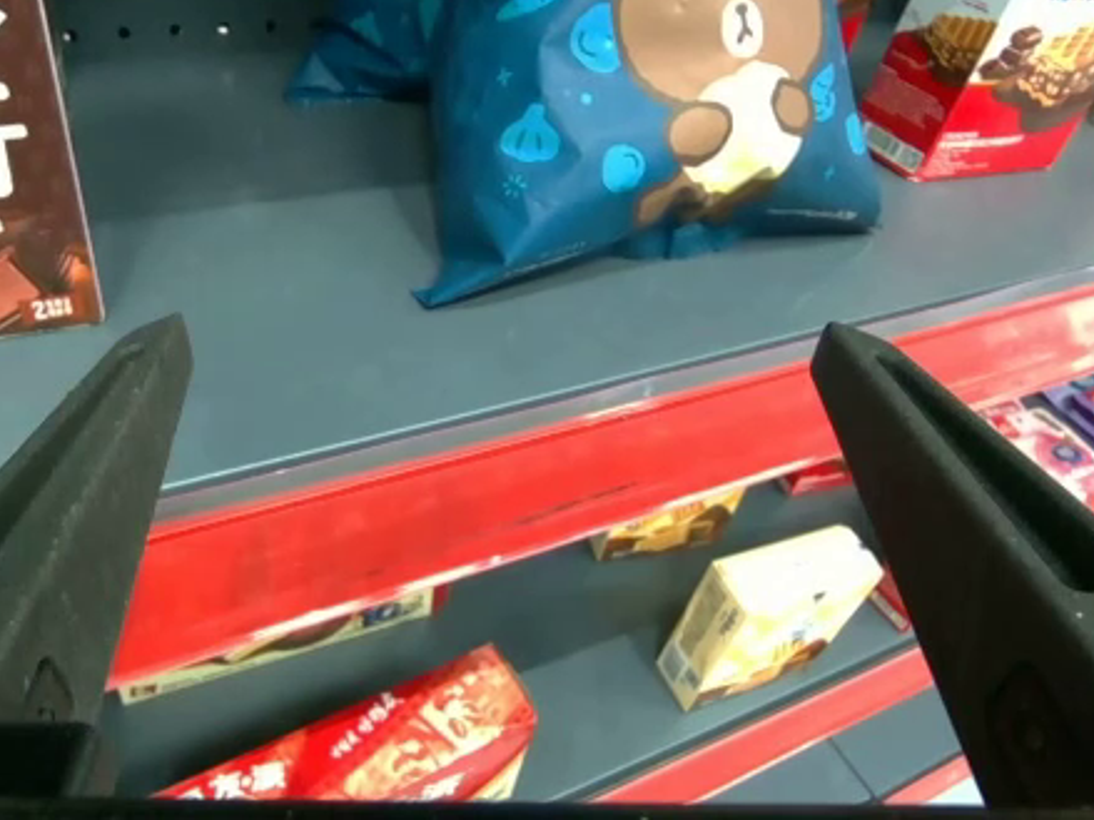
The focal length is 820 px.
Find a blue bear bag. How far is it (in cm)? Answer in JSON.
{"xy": [656, 95], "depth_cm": 26.0}
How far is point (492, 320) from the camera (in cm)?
27.3
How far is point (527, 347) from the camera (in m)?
0.263
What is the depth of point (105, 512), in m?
0.093
